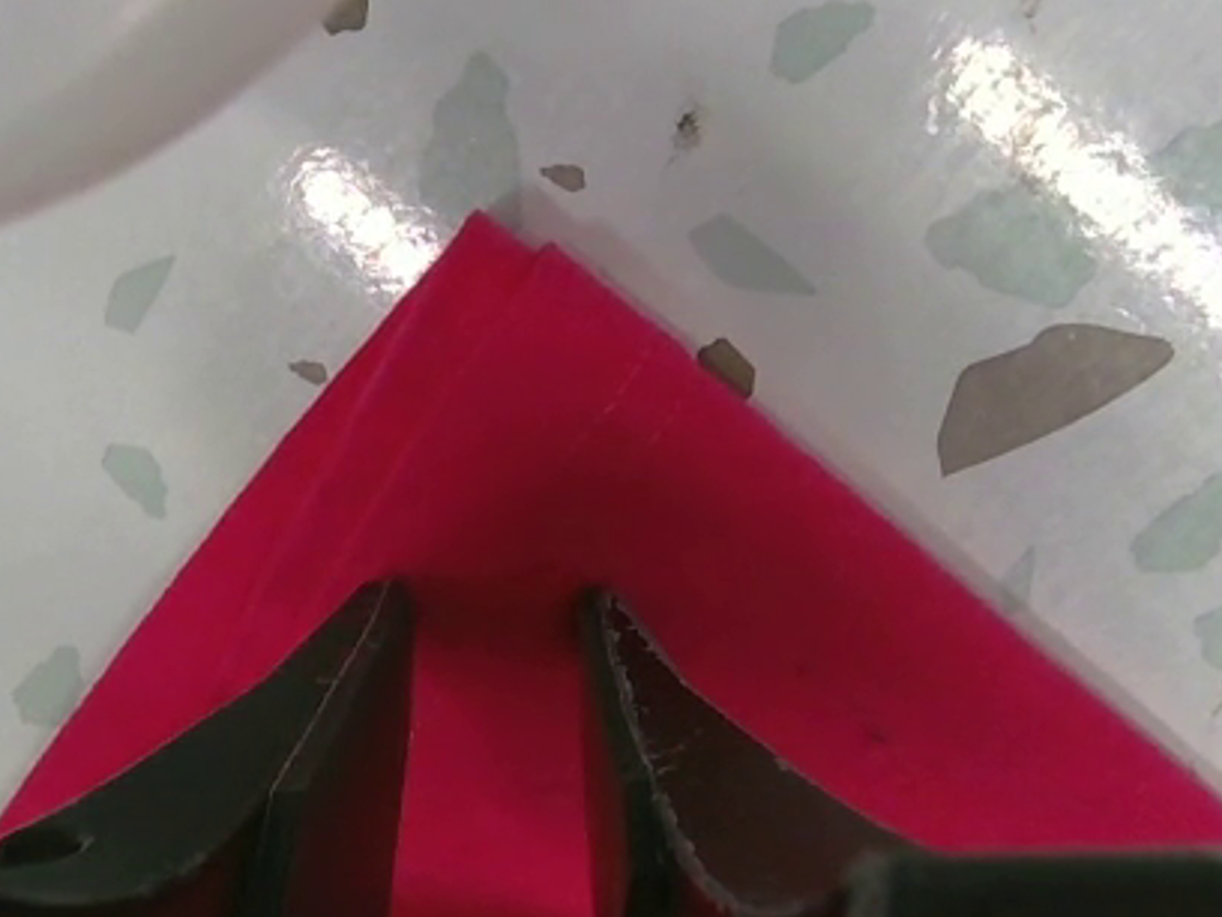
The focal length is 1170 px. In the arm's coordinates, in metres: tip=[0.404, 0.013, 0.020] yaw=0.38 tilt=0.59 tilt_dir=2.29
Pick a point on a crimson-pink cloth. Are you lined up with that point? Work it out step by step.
Crimson-pink cloth: at (519, 445)
Going straight down, the gripper lands at: (497, 599)
Gap right in the image ≈ 0.003 m
Gap up in the image ≈ 0.021 m
Image right, in the arm's axes = (cos(yaw), sin(yaw)) = (cos(0.38), sin(0.38)) = (0.929, 0.371)
Image up, in the arm's axes = (-sin(yaw), cos(yaw)) = (-0.371, 0.929)
Move = gap right × image right + gap up × image up = 0.003 × (0.929, 0.371) + 0.021 × (-0.371, 0.929) = (-0.005, 0.021) m
New position = tip + move = (0.404, 0.013) + (-0.005, 0.021) = (0.399, 0.034) m
Distance to move = √((-0.005)² + 0.021²) = 0.022 m
Lined up (within 0.02 m)? 0.022 ≥ 0.02, so no
